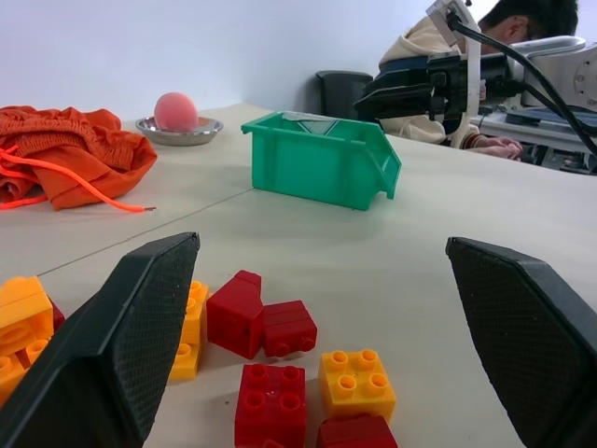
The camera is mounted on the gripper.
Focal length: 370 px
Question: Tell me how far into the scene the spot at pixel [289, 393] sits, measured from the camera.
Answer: 161 mm

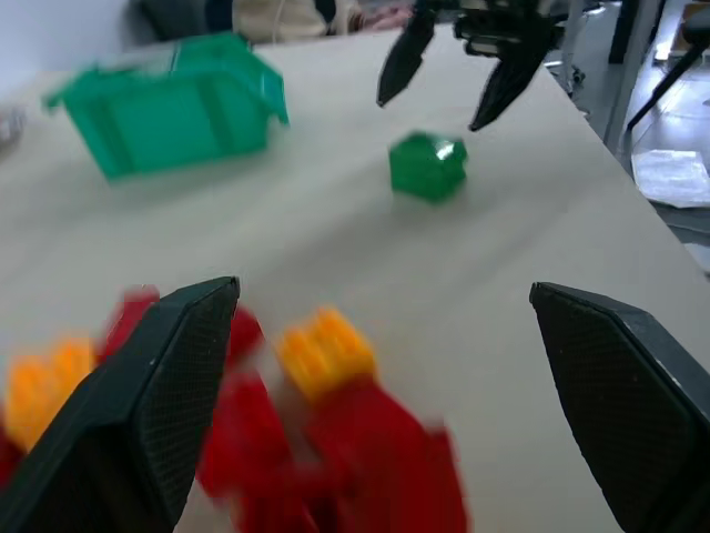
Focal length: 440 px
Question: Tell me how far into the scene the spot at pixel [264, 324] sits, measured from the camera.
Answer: 227 mm

